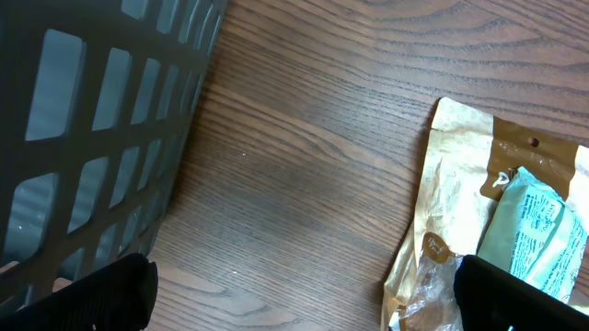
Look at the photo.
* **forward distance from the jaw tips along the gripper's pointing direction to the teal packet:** 3.2 in
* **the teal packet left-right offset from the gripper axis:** 6.1 in right
